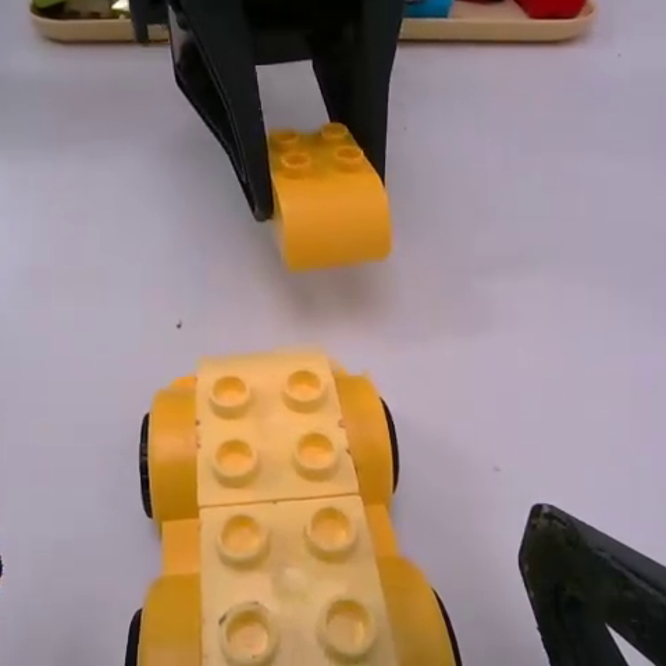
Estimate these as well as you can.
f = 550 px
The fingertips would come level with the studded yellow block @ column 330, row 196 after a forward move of 9 cm.
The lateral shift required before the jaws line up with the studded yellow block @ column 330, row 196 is 2 cm right.
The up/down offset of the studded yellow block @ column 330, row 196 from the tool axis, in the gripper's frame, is 4 cm up.
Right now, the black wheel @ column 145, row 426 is 5 cm from the gripper tips.
